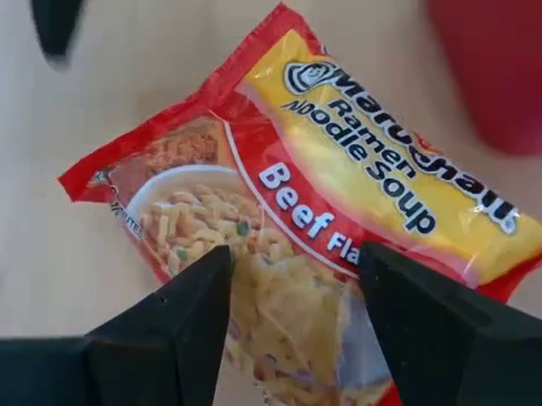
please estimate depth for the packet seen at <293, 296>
10.4 cm
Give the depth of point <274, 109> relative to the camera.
12.3 cm
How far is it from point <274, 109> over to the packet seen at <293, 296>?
6.0 cm
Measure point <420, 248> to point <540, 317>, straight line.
6.6 cm
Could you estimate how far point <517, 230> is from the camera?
10.4 cm
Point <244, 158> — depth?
11.6 cm
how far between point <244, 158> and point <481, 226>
7.2 cm
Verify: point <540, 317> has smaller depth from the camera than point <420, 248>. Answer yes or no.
no
